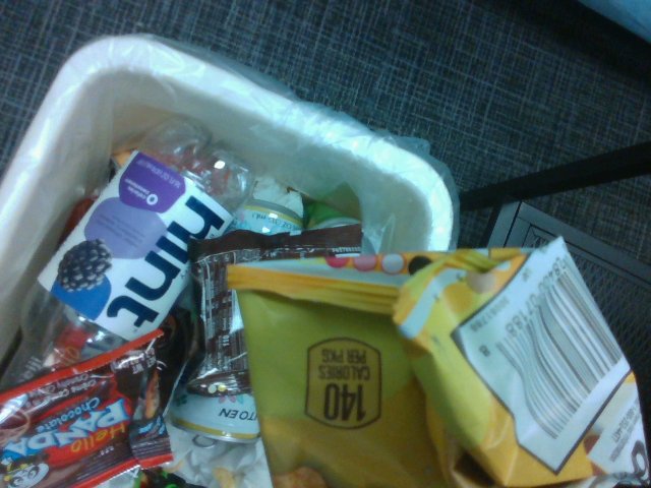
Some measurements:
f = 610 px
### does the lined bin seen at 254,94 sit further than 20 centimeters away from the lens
Yes.

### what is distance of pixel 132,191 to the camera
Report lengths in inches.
Roughly 13.9 inches.

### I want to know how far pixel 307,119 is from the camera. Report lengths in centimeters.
Roughly 34.0 centimeters.

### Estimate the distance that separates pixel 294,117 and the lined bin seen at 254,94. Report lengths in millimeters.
Roughly 25 millimeters.

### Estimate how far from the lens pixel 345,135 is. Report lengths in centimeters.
Roughly 34.5 centimeters.

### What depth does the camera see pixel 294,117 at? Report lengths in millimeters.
Roughly 339 millimeters.

